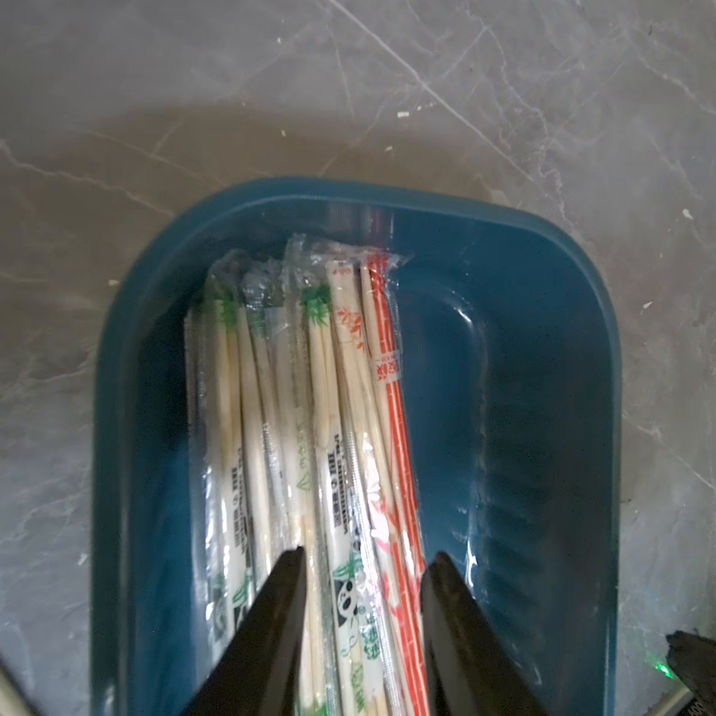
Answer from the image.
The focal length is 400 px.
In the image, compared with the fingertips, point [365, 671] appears lower.
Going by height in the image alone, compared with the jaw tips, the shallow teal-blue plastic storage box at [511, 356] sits higher.
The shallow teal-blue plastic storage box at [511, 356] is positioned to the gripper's right.
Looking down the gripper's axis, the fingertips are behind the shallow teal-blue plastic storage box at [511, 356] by 9.6 centimeters.
